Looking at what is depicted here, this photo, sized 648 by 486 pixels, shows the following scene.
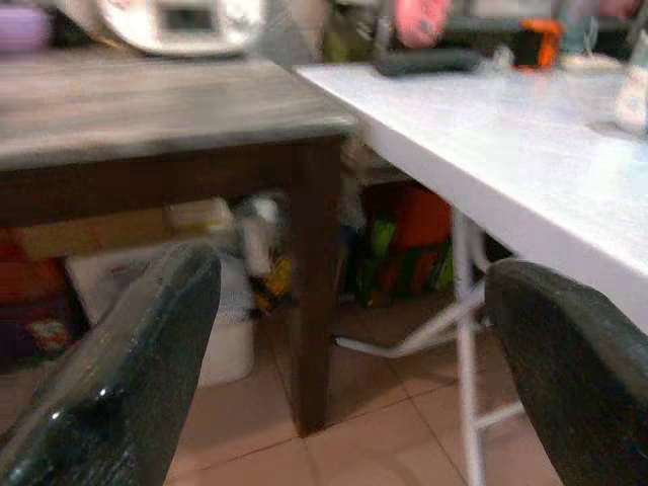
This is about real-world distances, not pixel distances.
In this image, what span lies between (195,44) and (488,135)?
0.539 m

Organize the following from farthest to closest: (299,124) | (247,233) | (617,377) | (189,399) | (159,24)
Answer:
(247,233) > (159,24) > (299,124) > (189,399) > (617,377)

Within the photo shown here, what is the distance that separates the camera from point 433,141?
402mm

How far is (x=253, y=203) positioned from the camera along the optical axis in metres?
0.880

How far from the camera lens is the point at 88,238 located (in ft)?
2.882

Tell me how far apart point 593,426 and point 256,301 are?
899mm

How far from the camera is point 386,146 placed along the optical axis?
1.465ft

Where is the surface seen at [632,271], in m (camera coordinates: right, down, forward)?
(0.181, 0.016, 0.242)

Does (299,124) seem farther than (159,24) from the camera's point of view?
No

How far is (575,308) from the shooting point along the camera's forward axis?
71 mm

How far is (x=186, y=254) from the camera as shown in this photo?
88 mm

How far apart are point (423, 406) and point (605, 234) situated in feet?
2.586

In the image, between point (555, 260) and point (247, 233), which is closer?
point (555, 260)

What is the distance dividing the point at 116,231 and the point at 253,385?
0.474 metres

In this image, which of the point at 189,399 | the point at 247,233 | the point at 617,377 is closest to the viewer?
the point at 617,377

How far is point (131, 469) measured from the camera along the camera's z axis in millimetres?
62

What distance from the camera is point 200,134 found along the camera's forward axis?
0.410m

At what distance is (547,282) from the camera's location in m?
0.080

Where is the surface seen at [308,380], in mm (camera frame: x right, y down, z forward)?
(-37, 258, 778)

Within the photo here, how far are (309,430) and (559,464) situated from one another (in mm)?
891

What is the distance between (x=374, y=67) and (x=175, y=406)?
2.232 feet

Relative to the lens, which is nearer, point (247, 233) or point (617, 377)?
point (617, 377)

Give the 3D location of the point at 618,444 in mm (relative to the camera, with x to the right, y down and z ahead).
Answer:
(44, 30, 61)
